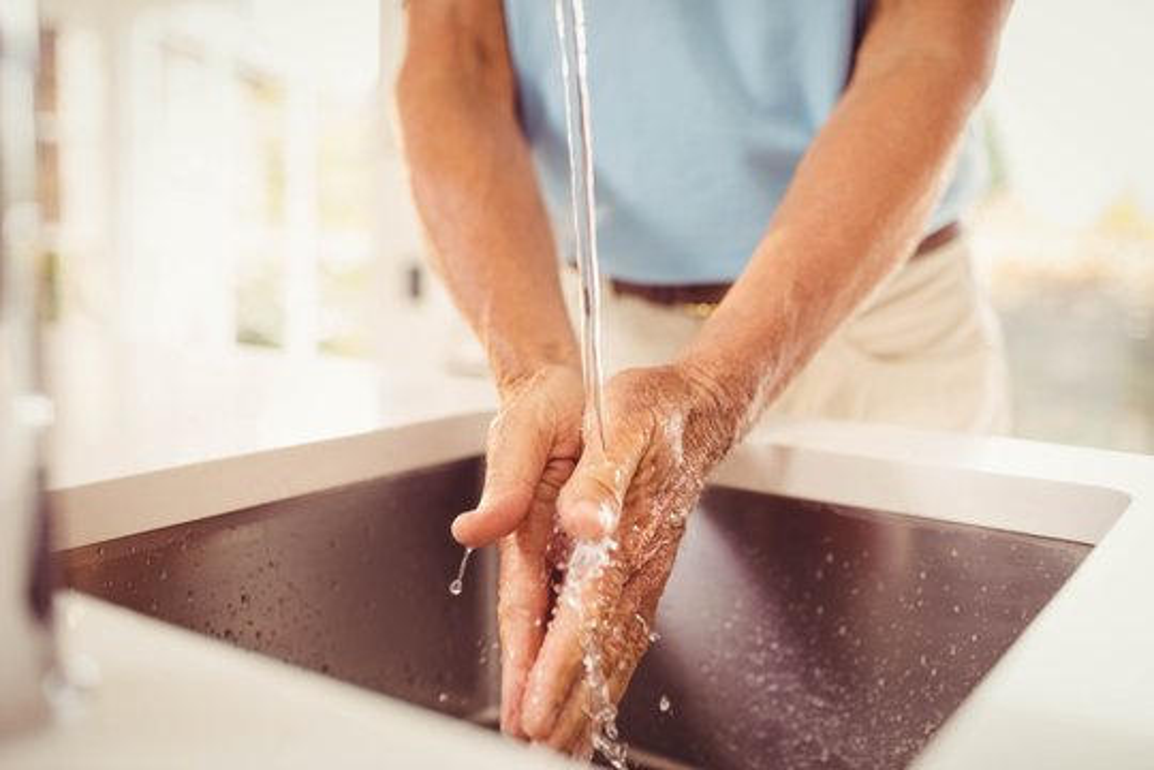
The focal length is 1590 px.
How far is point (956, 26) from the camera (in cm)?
109.2
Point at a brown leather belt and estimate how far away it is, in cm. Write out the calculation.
Location: (716, 291)
Endpoints: (618, 296), (960, 232)
Apparent span = sqrt((960 - 618)^2 + (296 - 232)^2) = 348 px
Real span ≈ 28.8 cm
Distance from the camera = focal length * real span / apparent span = 1590 * 28.8 / 348 = 131.6 cm
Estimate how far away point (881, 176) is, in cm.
103.8
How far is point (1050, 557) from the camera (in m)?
0.925
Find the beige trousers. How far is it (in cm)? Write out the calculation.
Location: (868, 353)
Endpoints: (569, 306), (1001, 358)
Apparent span = sqrt((1001 - 569)^2 + (358 - 306)^2) = 435 px
Real span ≈ 36.3 cm
Distance from the camera = focal length * real span / apparent span = 1590 * 36.3 / 435 = 132.7 cm
